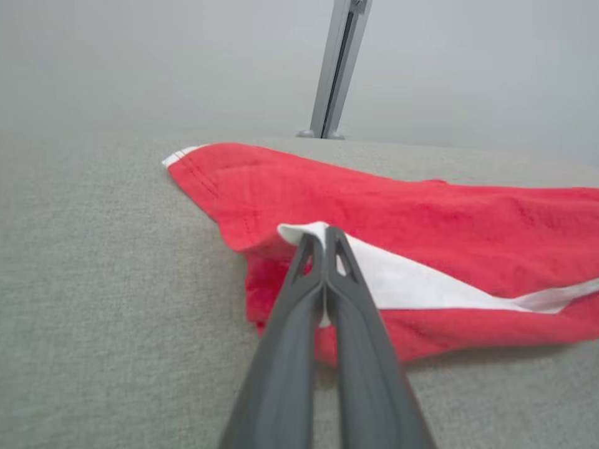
The nearer to the camera, of point 158,362 and point 158,33, is point 158,362.
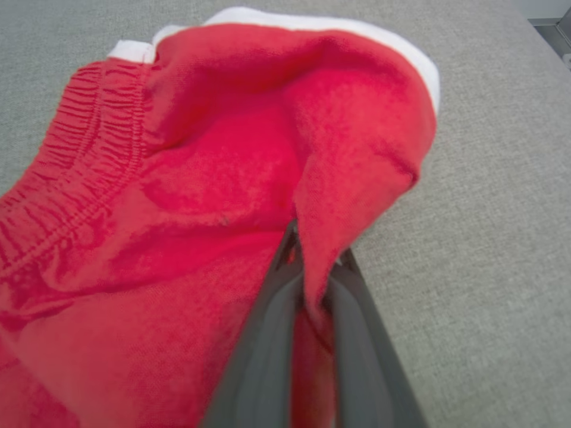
The nearer to the camera, of point 21,74 and point 414,270, is point 414,270.
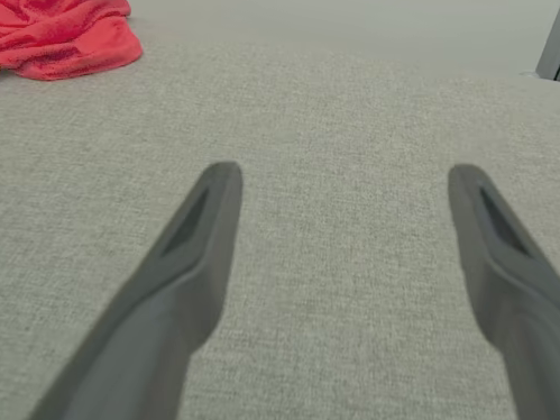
The nearer to the camera, of point 276,88 and point 230,151, is point 230,151.
